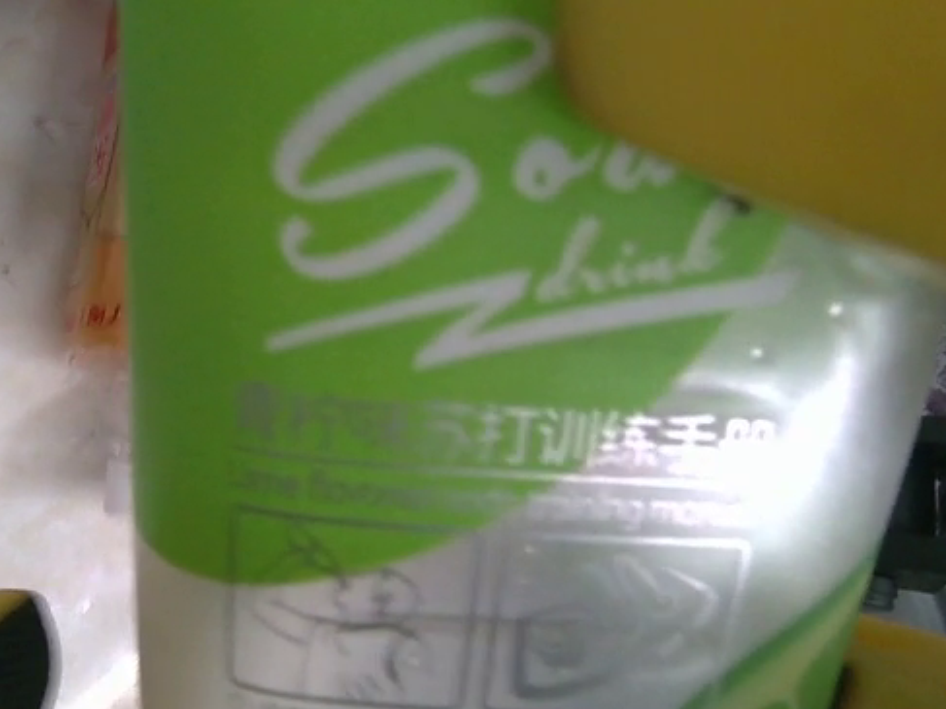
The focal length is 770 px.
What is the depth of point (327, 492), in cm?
6.2
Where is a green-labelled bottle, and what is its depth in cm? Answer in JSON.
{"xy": [370, 370], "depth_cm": 6.0}
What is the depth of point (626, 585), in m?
0.065
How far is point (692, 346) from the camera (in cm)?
6.0
